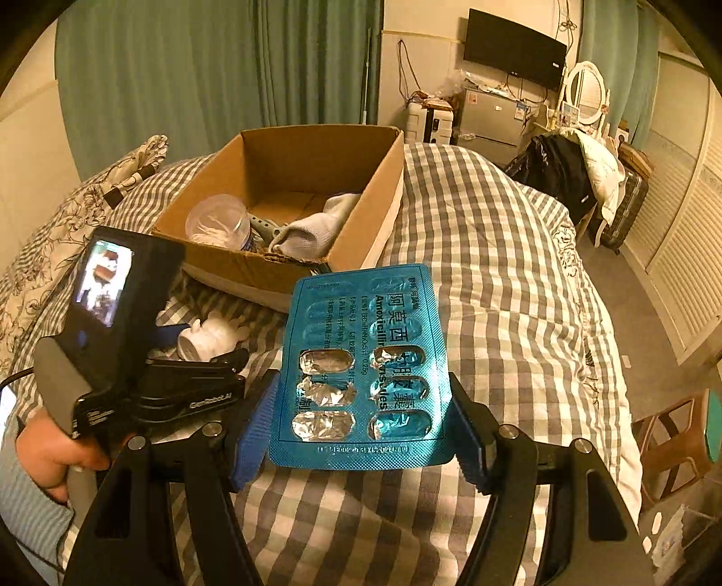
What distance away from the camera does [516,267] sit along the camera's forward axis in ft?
0.77

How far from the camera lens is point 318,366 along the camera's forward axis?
11.4 cm

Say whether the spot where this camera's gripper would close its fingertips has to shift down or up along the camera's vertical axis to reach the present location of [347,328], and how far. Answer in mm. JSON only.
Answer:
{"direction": "up", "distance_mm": 25}

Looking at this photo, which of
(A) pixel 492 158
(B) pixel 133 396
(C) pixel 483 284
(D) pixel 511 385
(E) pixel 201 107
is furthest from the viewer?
(A) pixel 492 158

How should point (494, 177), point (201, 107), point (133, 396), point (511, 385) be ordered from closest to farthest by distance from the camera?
point (133, 396) < point (511, 385) < point (494, 177) < point (201, 107)

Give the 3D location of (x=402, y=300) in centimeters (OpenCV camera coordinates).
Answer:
(1.9, -0.1, 12.7)

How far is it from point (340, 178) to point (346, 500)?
1.093 feet

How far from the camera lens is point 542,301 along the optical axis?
8.36 inches

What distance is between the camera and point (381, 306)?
127 mm

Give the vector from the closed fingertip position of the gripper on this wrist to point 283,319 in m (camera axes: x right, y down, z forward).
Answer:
(-0.079, -0.019, 0.142)

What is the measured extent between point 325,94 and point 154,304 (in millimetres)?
2183

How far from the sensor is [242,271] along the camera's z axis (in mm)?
208

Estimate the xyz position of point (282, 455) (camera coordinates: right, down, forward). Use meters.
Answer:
(-0.030, 0.060, 0.093)

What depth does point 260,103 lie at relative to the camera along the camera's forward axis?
1.67 metres

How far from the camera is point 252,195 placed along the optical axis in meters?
0.36

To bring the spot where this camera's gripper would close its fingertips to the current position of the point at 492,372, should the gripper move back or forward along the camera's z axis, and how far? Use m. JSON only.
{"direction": "forward", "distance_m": 0.031}

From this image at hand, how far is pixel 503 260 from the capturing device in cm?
24.0

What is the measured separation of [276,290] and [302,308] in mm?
95

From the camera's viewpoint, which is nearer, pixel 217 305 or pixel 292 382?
pixel 292 382

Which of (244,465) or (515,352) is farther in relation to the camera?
(515,352)

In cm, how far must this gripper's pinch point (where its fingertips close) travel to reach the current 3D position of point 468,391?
7.5

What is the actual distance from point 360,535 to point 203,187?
1.184ft

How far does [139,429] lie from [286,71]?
232.8 cm

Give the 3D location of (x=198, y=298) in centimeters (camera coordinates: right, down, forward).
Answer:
(-19.5, -0.4, 29.6)

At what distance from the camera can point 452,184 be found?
0.29 m

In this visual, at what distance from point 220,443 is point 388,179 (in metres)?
0.23

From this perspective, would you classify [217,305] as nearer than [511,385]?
No
